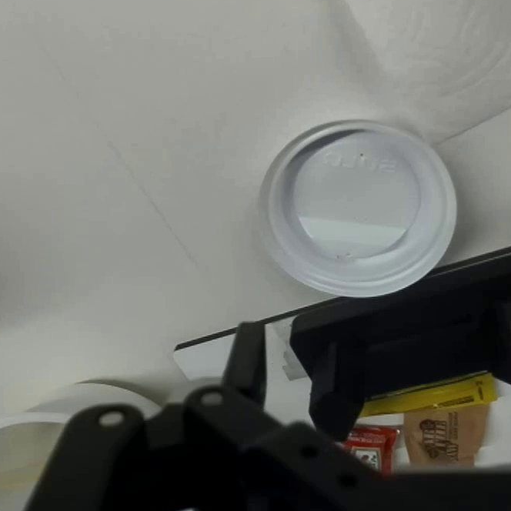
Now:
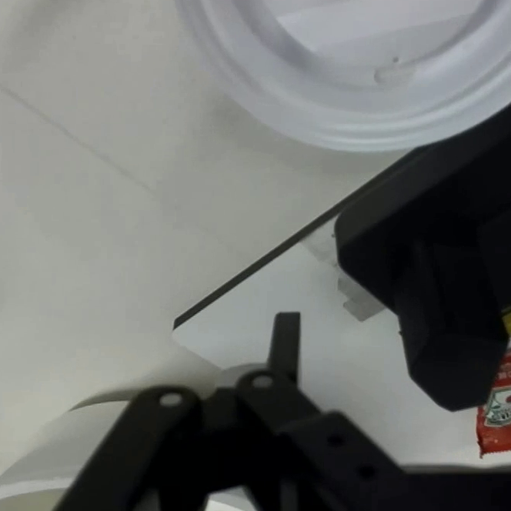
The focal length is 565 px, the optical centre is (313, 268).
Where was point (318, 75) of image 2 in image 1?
[309, 247]
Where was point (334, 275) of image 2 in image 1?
[283, 348]
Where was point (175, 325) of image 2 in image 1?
[176, 348]
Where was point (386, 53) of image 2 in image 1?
[344, 248]
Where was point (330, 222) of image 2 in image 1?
[291, 318]
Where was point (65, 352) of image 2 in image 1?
[95, 344]
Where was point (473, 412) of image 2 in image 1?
hidden
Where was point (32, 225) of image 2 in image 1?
[122, 266]
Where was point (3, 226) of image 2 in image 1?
[105, 261]
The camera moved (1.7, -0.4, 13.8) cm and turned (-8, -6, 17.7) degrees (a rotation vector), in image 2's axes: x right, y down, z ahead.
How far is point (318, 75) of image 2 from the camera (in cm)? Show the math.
Match in image 1: (309, 247)
Lens distortion: small
Without the rotation = (309, 247) rotated by (8, 6, -17.7) degrees = (349, 161)
Shift in y = 161 - 75 = 86 px
Pixels from centre = 161 - 268 = -107 px
Depth = (focal length * move down - pixels from centre * move ahead) / shift = (565 * (-0.4) - (-107) * 13.8) / 86 = (-226 - (-1476.6)) / 86 = 1250.6 / 86 = 14.5 cm
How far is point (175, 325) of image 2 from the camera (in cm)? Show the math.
Match in image 1: (176, 348)
Lens distortion: small
Without the rotation = (176, 348) rotated by (8, 6, -17.7) degrees = (256, 297)
Shift in x = 256 - 175 = 81 px
Pixels from centre = 256 - 313 = -57 px
Depth = (focal length * move right - pixels from centre * move ahead) / shift = (565 * 1.7 - (-57) * 13.8) / 81 = (960.5 - (-786.6)) / 81 = 1747.1 / 81 = 21.6 cm
